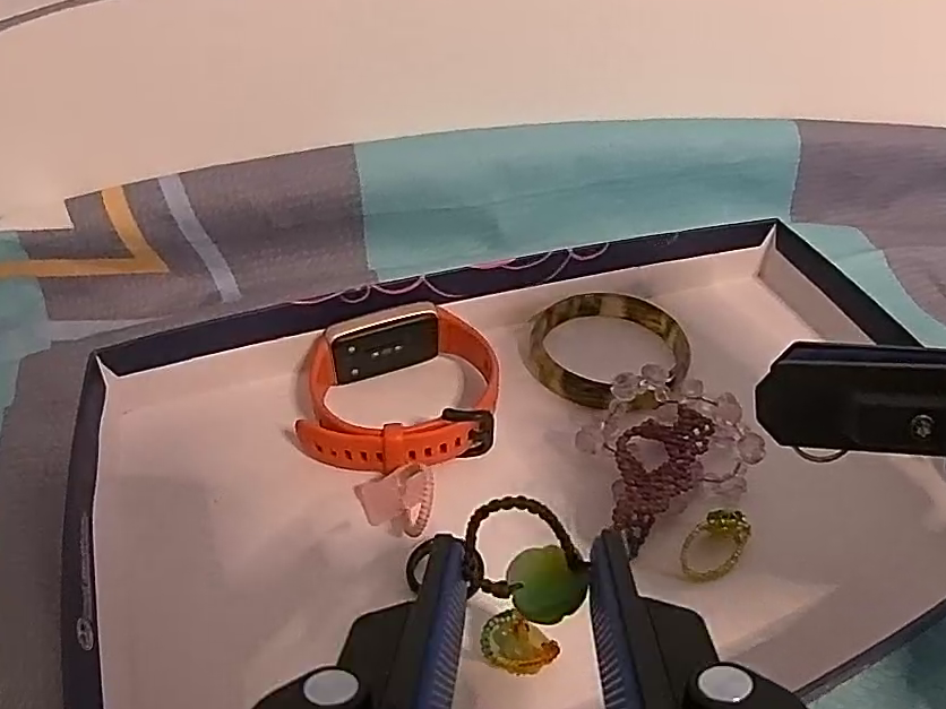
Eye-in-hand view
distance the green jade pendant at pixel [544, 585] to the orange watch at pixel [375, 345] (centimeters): 14.0
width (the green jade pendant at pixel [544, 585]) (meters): 0.015
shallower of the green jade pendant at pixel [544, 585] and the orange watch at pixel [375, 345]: green jade pendant
